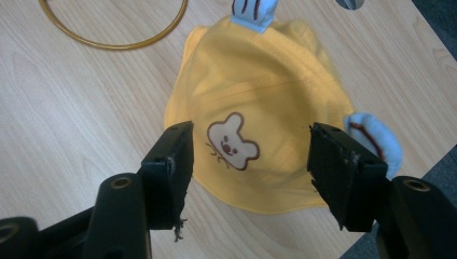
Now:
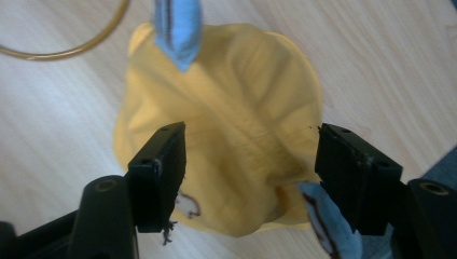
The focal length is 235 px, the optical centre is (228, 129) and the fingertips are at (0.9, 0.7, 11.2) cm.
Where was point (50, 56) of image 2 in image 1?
[118, 47]
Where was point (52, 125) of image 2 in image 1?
[111, 103]
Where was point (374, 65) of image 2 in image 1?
[379, 75]
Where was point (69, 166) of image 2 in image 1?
[122, 139]
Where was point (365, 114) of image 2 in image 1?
[375, 114]
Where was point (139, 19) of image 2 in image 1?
[190, 25]
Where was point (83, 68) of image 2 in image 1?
[143, 59]
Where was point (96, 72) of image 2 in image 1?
[153, 63]
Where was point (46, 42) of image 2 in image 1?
[116, 37]
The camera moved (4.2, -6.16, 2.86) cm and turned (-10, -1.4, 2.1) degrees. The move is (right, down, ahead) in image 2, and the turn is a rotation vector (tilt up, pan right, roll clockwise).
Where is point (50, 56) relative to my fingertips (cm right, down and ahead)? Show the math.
Same point in image 1: (118, 47)
Lens distortion: small
Without the rotation = (118, 47) rotated by (10, 1.4, -2.1) degrees = (113, 3)
Shift in x = 113 - 50 = 63 px
Pixels from centre = 113 - 228 = -115 px
Depth = (focal length · move right - pixels from centre · move ahead) / shift = (235 · 4.2 - (-115) · 2.86) / 63 = (987 - (-328.9)) / 63 = 1315.9 / 63 = 20.9 cm
Right of the camera ≈ -16.0 cm
Down from the camera ≈ -6.6 cm
Offset = (right, down, depth) - fingertips = (-16.0, -6.6, 20.9) - (0.9, 0.7, 11.2) = (-16.9, -7.3, 9.7) cm
Between the fingers? no
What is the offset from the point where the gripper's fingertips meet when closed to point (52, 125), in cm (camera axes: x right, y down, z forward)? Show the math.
Same point in image 1: (111, 103)
Lens distortion: small
Without the rotation = (111, 103) rotated by (10, 1.4, -2.1) degrees = (113, 65)
Shift in x = 113 - 52 = 61 px
Pixels from centre = 113 - 228 = -115 px
Depth = (focal length · move right - pixels from centre · move ahead) / shift = (235 · 4.2 - (-115) · 2.86) / 61 = (987 - (-328.9)) / 61 = 1315.9 / 61 = 21.6 cm
Right of the camera = (x - centre x) · depth / focal length = (52 - 228) · 21.6 / 235 = -16.2 cm
Down from the camera = (y - centre y) · depth / focal length = (125 - 129) · 21.6 / 235 = -0.4 cm
Offset = (right, down, depth) - fingertips = (-16.2, -0.4, 21.6) - (0.9, 0.7, 11.2) = (-17.1, -1.1, 10.4) cm
Between the fingers? no
